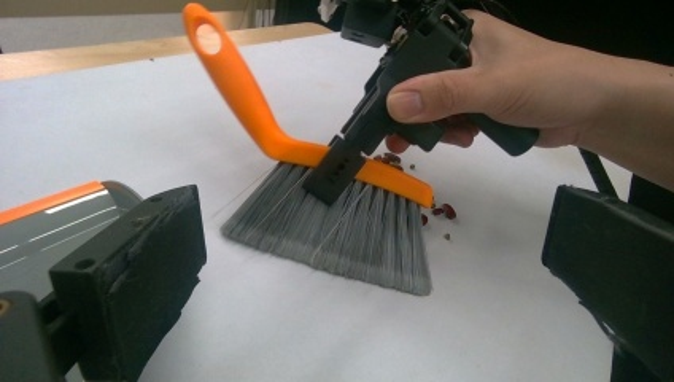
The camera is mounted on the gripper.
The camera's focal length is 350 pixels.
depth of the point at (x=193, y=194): 85 millimetres
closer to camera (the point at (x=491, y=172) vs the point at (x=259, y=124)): the point at (x=259, y=124)
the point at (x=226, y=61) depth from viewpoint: 206 millimetres
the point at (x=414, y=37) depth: 187 millimetres
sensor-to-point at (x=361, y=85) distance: 466 millimetres
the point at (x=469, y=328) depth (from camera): 213 millimetres
